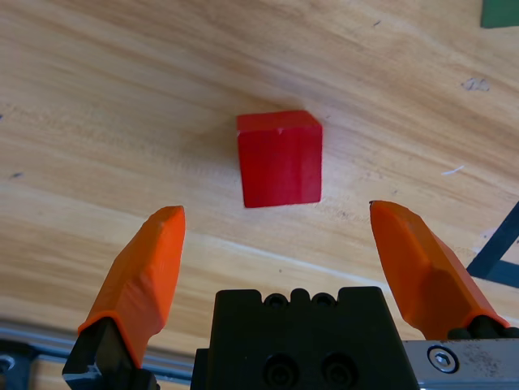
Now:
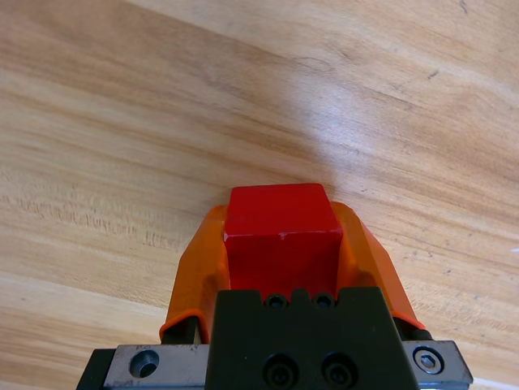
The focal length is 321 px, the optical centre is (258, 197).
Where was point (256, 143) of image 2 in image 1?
[244, 73]
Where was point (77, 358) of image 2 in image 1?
[83, 274]
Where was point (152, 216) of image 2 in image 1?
[158, 135]
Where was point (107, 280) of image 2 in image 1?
[115, 195]
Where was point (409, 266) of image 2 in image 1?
[364, 185]
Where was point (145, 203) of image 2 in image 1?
[153, 123]
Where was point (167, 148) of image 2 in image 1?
[174, 75]
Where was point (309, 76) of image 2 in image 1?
[285, 20]
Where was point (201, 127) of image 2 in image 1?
[202, 59]
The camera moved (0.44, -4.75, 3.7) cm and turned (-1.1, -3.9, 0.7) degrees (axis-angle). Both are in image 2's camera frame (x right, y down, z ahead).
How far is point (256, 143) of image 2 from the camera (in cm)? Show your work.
Same point in image 1: (244, 73)
Lens distortion: small
Without the rotation = (244, 73) rotated by (1.1, 3.9, -0.7) degrees = (264, 66)
Parallax in y = 66 - 143 = -77 px
Pixels from centre = 66 - 197 = -131 px
Depth = (focal length * move down - pixels from centre * move ahead) / parallax = (321 * (-4.75) - (-131) * 3.7) / (-77) = (-1524.75 - (-484.7)) / (-77) = -1040.05 / (-77) = 13.5 cm
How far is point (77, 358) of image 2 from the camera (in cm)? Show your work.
Same point in image 1: (83, 274)
Lens distortion: small
Without the rotation = (83, 274) rotated by (1.1, 3.9, -0.7) degrees = (112, 267)
Parallax in y = 267 - 358 = -91 px
Pixels from centre = 267 - 197 = 70 px
Depth = (focal length * move down - pixels from centre * move ahead) / parallax = (321 * (-4.75) - 70 * 3.7) / (-91) = (-1524.75 - 259) / (-91) = -1783.75 / (-91) = 19.6 cm
